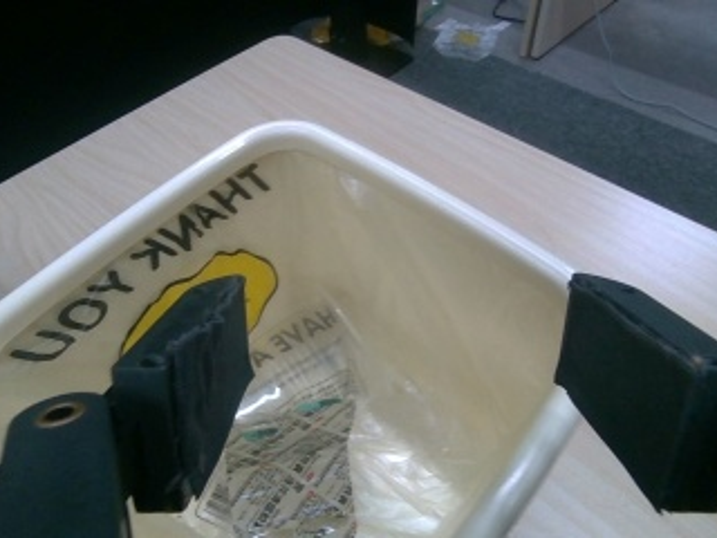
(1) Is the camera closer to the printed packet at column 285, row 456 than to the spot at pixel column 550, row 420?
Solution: no
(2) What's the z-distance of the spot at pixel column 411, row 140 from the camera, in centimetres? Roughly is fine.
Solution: 41 cm
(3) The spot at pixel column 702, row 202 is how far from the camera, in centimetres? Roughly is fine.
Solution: 114 cm
